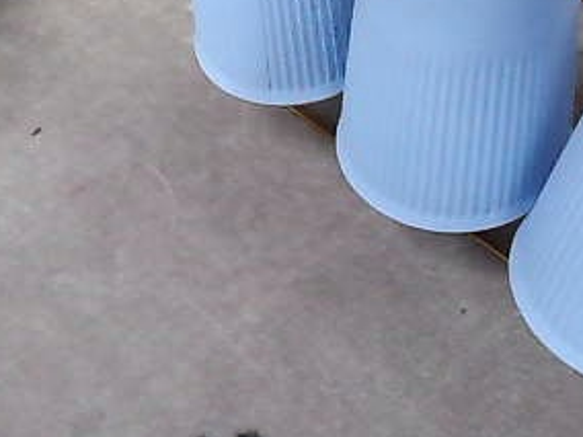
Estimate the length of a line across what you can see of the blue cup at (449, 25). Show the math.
True size ≈ 6.3 cm
Edge pixels: (356, 13), (575, 43)
Size in the image = √((575 − 356)² + (43 − 13)²) = 221 px
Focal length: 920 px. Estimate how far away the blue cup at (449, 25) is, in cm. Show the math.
Distance from the camera = focal length × true size / size in the image = 920 × 6.3 / 221 = 26.2 cm
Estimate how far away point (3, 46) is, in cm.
46.4
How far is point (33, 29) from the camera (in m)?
0.466
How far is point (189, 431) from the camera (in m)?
0.341
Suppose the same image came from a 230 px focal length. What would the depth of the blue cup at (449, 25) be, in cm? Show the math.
Distance from the camera = focal length × true size / size in the image = 230 × 6.3 / 221 = 6.6 cm
